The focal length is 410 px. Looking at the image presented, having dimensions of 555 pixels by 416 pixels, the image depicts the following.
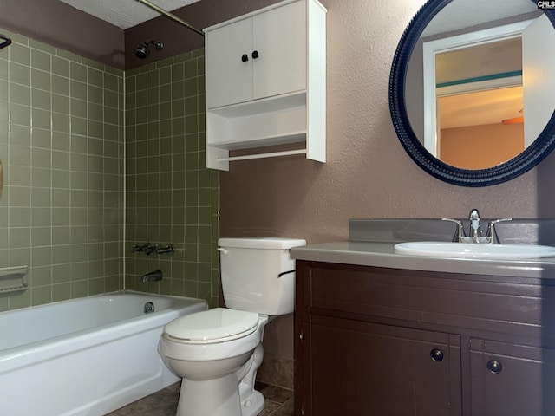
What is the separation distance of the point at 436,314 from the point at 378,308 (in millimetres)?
182

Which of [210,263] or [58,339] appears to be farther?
[210,263]

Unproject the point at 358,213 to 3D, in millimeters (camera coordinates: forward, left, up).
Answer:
(1988, -395, -27)

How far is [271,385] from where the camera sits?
2.26 m

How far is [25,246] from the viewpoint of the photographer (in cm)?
235

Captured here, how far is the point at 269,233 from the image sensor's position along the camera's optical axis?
228 centimetres

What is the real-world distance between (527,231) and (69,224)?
249 cm

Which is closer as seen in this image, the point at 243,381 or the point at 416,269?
the point at 416,269

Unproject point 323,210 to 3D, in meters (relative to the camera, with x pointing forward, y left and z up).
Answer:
(2.09, -0.23, -0.01)

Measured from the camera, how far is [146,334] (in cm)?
213

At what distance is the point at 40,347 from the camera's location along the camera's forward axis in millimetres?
1674

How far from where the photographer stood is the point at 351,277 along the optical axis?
4.63 feet

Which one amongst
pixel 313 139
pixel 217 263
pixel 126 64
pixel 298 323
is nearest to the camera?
pixel 298 323

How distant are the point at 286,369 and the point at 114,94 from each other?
84.9 inches

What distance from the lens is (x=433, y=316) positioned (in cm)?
126

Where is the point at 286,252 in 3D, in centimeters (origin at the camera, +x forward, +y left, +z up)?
(193, -4, -21)

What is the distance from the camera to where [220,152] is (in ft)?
7.86

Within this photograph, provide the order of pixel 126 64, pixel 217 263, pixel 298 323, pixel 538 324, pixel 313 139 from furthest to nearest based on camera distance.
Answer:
1. pixel 126 64
2. pixel 217 263
3. pixel 313 139
4. pixel 298 323
5. pixel 538 324

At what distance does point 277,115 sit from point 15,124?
1.49 metres

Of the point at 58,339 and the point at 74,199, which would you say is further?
the point at 74,199

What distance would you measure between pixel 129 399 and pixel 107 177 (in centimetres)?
146

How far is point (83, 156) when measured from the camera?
8.72ft

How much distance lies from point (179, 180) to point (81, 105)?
2.65ft
